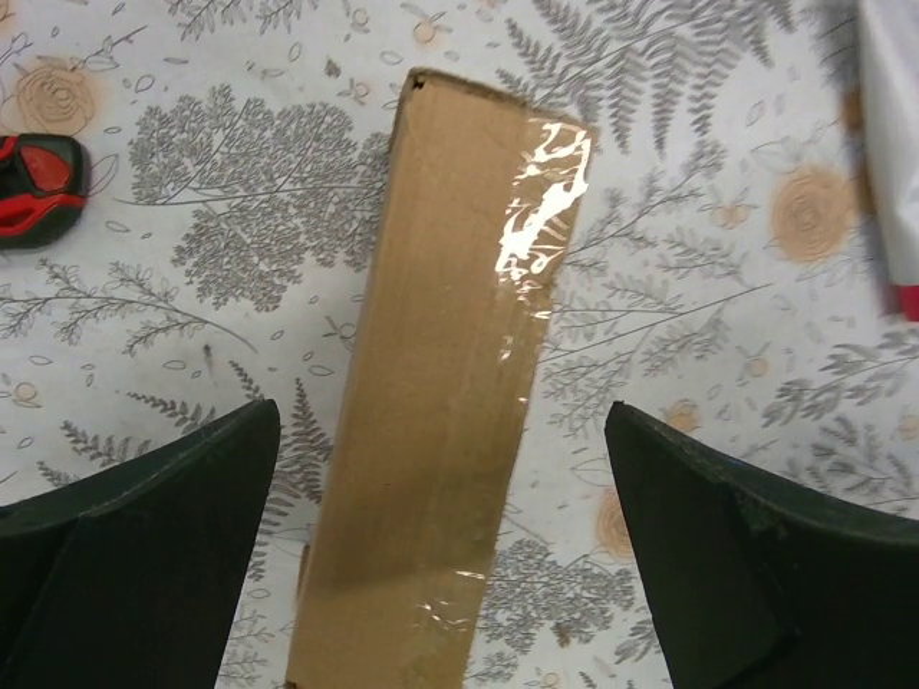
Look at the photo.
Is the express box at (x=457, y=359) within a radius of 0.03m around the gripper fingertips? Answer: Yep
